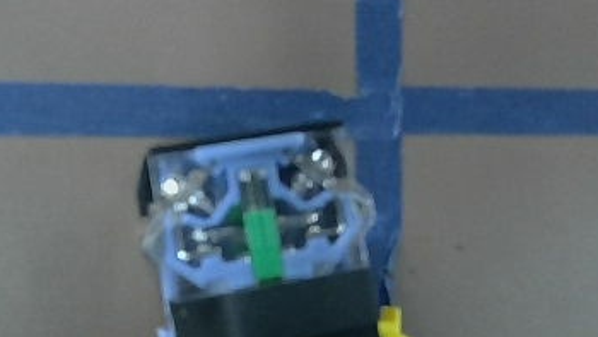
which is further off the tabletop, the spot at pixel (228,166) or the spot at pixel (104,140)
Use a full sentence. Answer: Of the spot at pixel (228,166) and the spot at pixel (104,140), the spot at pixel (228,166) is higher.
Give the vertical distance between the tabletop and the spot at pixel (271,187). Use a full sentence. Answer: The spot at pixel (271,187) is 1.1 inches above the tabletop.
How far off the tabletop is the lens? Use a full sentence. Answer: The lens's height over the tabletop is 6.0 inches.
